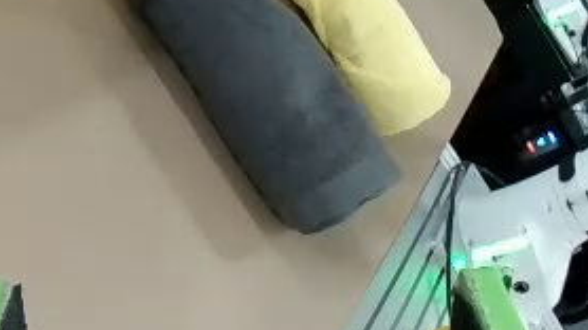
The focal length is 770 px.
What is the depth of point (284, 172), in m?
0.468
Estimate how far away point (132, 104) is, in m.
0.464
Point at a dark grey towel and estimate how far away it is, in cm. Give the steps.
Position in the image: (269, 89)
Edge pixels: (207, 113), (316, 40)
Span in pixels = sqrt((316 - 207)**2 + (113 - 40)**2) = 131 px
Real span ~ 8.4 cm
Depth = focal length * real span / span in pixels = 770 * 8.4 / 131 = 49.4 cm
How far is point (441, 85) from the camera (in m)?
0.635
